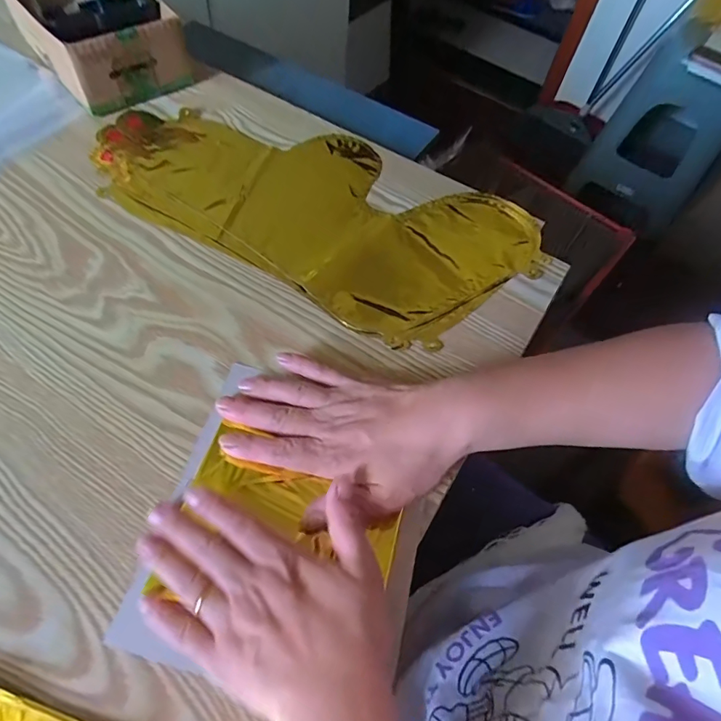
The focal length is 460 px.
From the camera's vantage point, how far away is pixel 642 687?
183 mm

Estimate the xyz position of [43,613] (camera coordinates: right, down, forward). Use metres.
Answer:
(-0.183, 0.146, 0.267)

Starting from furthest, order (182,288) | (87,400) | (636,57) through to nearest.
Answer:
1. (636,57)
2. (182,288)
3. (87,400)

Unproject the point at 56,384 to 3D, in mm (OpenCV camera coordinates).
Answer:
(-226, 18, 342)

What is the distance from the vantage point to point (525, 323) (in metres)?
0.403

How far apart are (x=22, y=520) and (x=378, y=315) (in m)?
0.286

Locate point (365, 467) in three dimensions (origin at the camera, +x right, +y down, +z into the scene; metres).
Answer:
(0.003, 0.068, 0.291)

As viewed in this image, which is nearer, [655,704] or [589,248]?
[655,704]

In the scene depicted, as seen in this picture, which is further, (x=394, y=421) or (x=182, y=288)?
(x=182, y=288)

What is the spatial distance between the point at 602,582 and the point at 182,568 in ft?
0.836

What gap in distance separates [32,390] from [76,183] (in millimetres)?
229

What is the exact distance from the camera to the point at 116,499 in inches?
11.93

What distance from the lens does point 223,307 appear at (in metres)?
0.388

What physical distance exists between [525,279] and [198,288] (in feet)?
0.969

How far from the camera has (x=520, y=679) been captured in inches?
10.88

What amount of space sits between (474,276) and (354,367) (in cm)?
15.4

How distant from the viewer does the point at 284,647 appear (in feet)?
0.747

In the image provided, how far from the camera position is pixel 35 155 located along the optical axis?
47.0 centimetres

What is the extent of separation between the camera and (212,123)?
1.682 feet

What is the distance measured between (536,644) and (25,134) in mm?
742

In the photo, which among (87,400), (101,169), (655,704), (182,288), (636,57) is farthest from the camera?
(636,57)

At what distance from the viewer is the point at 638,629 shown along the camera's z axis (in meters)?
0.197

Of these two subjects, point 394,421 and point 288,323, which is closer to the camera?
point 394,421
